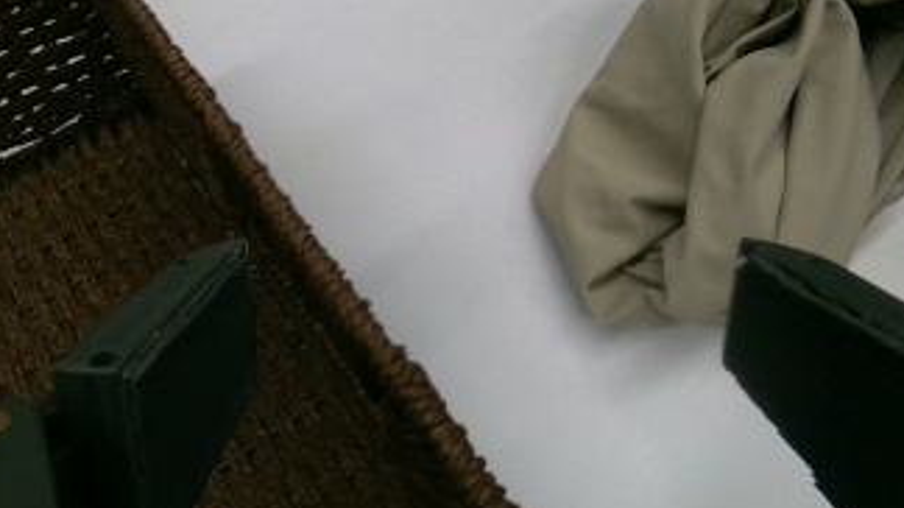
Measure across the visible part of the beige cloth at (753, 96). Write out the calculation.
Physical span ≈ 12.9 cm
Edge pixels: (645, 1), (879, 208)
Span in pixels = sqrt((879 - 645)^2 + (208 - 1)^2) = 312 px
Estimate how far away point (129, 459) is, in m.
0.064
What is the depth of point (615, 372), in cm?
24.5
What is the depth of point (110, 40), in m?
0.269
